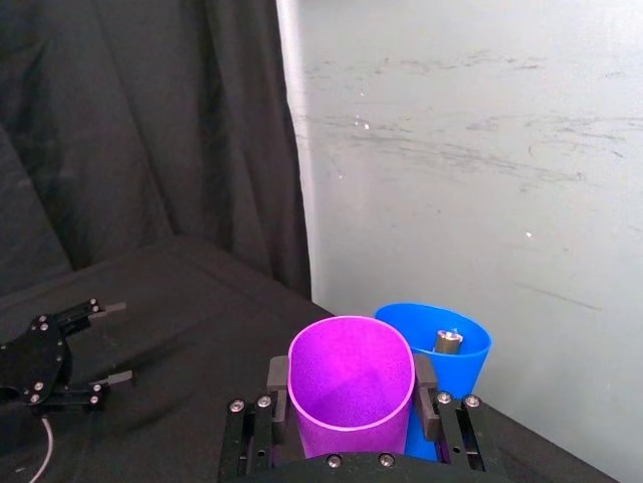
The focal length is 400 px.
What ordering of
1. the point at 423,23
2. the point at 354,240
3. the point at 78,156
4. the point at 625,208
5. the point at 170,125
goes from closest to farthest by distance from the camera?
the point at 625,208 < the point at 423,23 < the point at 78,156 < the point at 170,125 < the point at 354,240

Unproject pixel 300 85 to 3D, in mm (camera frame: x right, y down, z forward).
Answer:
(-42, -333, 837)

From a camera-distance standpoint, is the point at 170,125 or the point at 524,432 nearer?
the point at 524,432

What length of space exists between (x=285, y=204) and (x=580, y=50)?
1.990ft

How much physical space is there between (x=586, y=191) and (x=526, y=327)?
249 mm

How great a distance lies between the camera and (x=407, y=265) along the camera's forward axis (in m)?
0.805

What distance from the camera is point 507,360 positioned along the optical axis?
27.81 inches

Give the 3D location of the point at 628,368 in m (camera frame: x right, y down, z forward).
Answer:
(0.436, 0.179, 0.555)

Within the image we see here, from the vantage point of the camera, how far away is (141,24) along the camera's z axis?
0.666 meters

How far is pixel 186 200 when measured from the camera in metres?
0.826

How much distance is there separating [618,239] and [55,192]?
86.4 centimetres

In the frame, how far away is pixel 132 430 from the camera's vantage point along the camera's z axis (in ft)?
1.304

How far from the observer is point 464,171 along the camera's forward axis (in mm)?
633

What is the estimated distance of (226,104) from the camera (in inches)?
31.45

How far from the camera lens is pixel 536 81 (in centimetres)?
50.9

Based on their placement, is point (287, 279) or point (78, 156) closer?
point (78, 156)

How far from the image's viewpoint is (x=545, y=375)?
2.163ft

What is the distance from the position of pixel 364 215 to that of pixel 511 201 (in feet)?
1.053

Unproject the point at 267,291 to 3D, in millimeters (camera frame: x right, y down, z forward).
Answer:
(-81, 75, 607)

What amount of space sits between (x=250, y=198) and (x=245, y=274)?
279 millimetres

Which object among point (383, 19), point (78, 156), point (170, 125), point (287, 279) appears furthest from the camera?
point (287, 279)

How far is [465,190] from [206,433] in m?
0.512

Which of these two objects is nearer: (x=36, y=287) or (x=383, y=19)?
(x=383, y=19)
